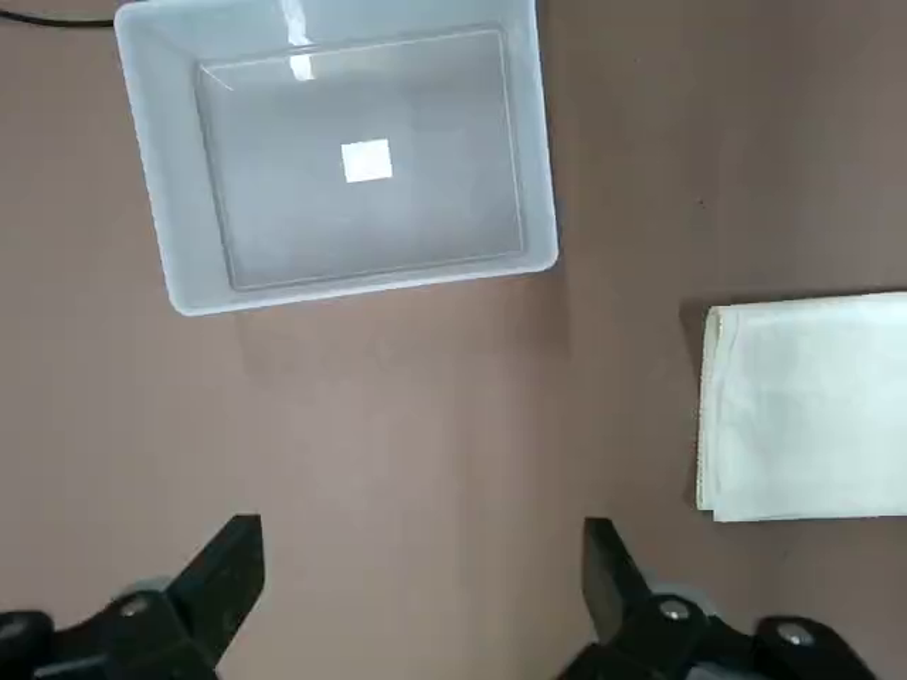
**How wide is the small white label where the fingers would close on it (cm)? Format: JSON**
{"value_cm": 4.7}

